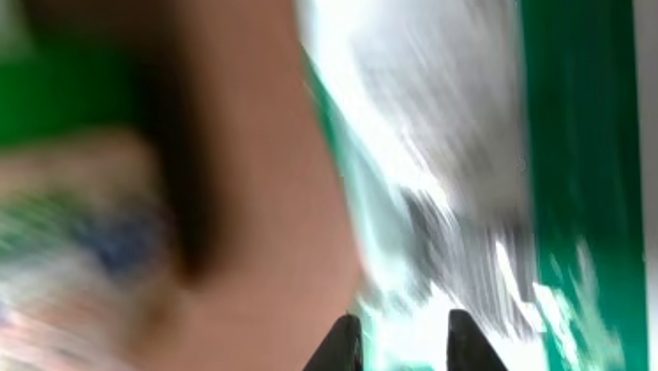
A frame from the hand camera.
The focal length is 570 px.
Looking through the camera, the spot at (396,149) is about 0.130 m away.
distance from the spot at (396,149) to the spot at (579,29) is roughly 0.047 m
From where the picture was taken, the spot at (166,121) is about 0.177 m away.
Straight-line distance, the spot at (427,131) to the spot at (212,73): 0.070 m.
distance from the spot at (396,334) to the spot at (166,121) is roughly 0.092 m
